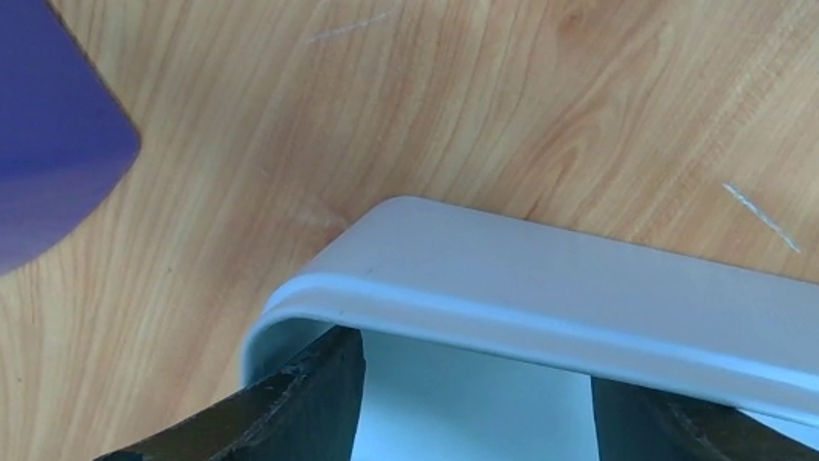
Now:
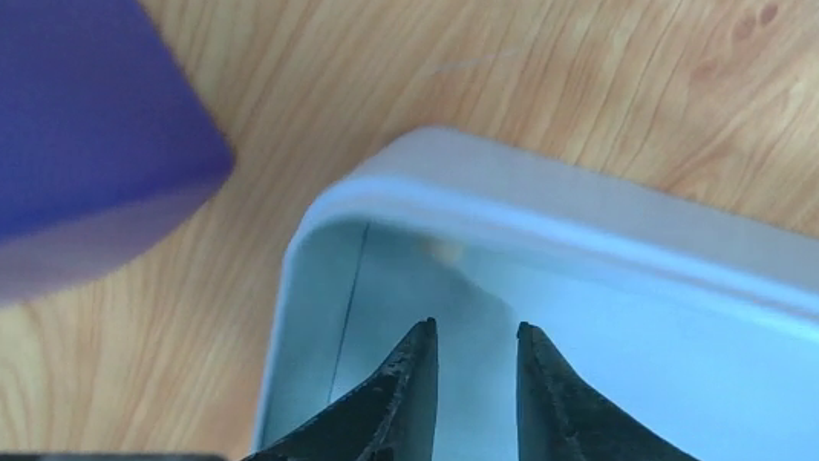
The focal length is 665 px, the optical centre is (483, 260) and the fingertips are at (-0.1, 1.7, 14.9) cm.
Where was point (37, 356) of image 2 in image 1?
out of view
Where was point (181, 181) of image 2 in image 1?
[90, 162]
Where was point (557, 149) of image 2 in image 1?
[437, 110]
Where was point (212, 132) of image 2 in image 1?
[117, 114]
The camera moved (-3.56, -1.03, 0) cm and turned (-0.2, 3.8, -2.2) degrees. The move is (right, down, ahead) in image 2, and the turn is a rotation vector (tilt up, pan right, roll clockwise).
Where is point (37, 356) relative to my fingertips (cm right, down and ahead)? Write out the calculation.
In image 1: out of view, so can't triangulate
Depth by eye: about 18.7 cm
Right of the camera: about -12.7 cm
Down from the camera: about 2.7 cm
From the fingertips = (right, down, depth) - fingertips = (-12.7, 2.7, 18.7) - (-0.1, 1.7, 14.9) = (-12.6, 1.0, 3.8) cm
Would closing now pinch that exact spot? no
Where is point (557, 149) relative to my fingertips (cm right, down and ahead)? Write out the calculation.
In image 1: (437, 110)
Lens distortion: small
Without the rotation = (437, 110) rotated by (0.2, -3.8, 2.2) degrees = (398, 104)
Shift in x = 398 - 557 = -159 px
Pixels from centre = 398 - 483 = -85 px
Depth = (focal length * move right - pixels from centre * move ahead) / shift = (665 * (-3.56) - (-85) * 0) / (-159) = (-2367.4 - 0) / (-159) = -2367.4 / (-159) = 14.9 cm
Right of the camera = (x - centre x) * depth / focal length = (557 - 483) * 14.9 / 665 = 1.7 cm
Down from the camera = (y - centre y) * depth / focal length = (149 - 260) * 14.9 / 665 = -2.5 cm
From the fingertips = (right, down, depth) - fingertips = (1.7, -2.5, 14.9) - (-0.1, 1.7, 14.9) = (1.8, -4.2, 0.0) cm
Would closing now pinch that exact spot? no
